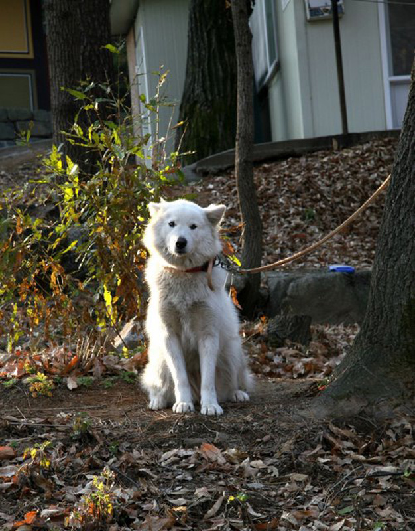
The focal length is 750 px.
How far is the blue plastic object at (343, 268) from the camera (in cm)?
1003.9
